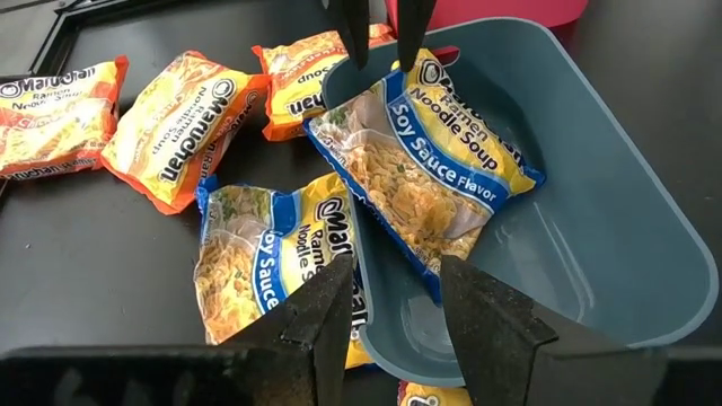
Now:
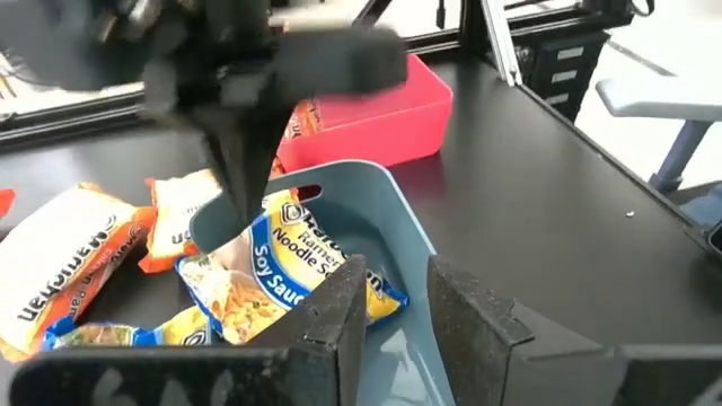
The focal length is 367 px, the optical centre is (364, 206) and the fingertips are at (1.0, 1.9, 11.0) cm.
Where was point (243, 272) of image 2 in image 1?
[381, 131]
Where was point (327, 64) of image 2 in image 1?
out of view
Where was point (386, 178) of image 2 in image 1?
[543, 36]
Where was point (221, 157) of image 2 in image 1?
out of view
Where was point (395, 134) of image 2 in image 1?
out of view
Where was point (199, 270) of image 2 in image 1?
[334, 129]
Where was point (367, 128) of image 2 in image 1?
out of view
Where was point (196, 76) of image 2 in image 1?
out of view
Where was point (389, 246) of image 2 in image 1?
[528, 121]
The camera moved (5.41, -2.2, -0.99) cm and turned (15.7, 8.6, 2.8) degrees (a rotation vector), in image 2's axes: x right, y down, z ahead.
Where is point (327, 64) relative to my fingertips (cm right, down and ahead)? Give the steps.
Same point in image 1: out of view, so can't triangulate
Estimated depth ≈ 13.6 cm
Right of the camera = (x - centre x) × depth / focal length = (327 - 364) × 13.6 / 367 = -1.4 cm
Down from the camera = (y - centre y) × depth / focal length = (64 - 206) × 13.6 / 367 = -5.3 cm
Offset = (right, down, depth) - fingertips = (-1.4, -5.3, 13.6) - (1.0, 1.9, 11.0) = (-2.4, -7.2, 2.6) cm
Between the fingers? no
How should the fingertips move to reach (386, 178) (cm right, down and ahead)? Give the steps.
Same point in image 1: (543, 36)
Lens distortion: small
Without the rotation = (543, 36) rotated by (-15.7, -8.6, -2.8) degrees = (463, 147)
Shift in x = 463 - 386 = 77 px
Pixels from centre = 463 - 364 = 99 px
Depth = (focal length × move right - pixels from centre × move ahead) / shift = (367 × 5.41 - 99 × (-0.99)) / 77 = (1985.47 - (-98.01)) / 77 = 2083.48 / 77 = 27.1 cm
Right of the camera = (x - centre x) × depth / focal length = (386 - 364) × 27.1 / 367 = 1.6 cm
Down from the camera = (y - centre y) × depth / focal length = (178 - 206) × 27.1 / 367 = -2.1 cm
Offset = (right, down, depth) - fingertips = (1.6, -2.1, 27.1) - (1.0, 1.9, 11.0) = (0.6, -4.0, 16.1) cm
Between the fingers? no
